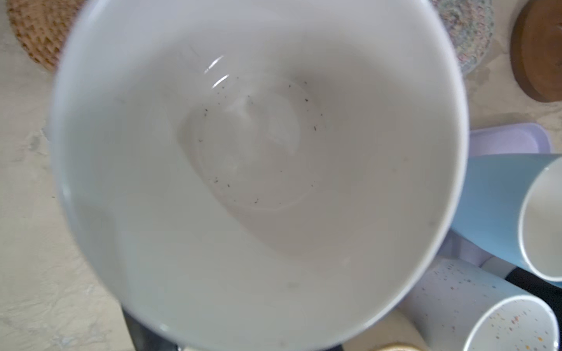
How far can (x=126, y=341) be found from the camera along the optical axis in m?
0.240

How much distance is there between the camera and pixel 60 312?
0.231 meters

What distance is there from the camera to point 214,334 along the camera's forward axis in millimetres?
62

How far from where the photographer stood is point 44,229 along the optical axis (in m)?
0.224

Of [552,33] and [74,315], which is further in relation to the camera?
[552,33]

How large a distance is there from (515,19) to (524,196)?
0.708 ft

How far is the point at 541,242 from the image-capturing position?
18.7 centimetres

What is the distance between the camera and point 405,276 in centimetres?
6.3

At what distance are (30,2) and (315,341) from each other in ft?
0.930

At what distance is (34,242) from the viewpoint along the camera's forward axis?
22.4cm

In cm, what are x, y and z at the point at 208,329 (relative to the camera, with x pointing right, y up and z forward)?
(-1.7, -3.4, 6.3)

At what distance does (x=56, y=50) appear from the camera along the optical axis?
210 millimetres

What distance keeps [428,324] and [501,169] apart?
12.8cm

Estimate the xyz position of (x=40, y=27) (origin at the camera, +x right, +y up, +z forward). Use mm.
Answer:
(-176, 101, 207)

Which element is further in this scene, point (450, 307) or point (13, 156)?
point (13, 156)

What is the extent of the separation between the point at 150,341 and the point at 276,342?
0.160 meters

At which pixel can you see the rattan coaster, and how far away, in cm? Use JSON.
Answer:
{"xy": [37, 10], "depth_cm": 20.6}

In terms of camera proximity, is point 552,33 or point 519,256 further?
point 552,33
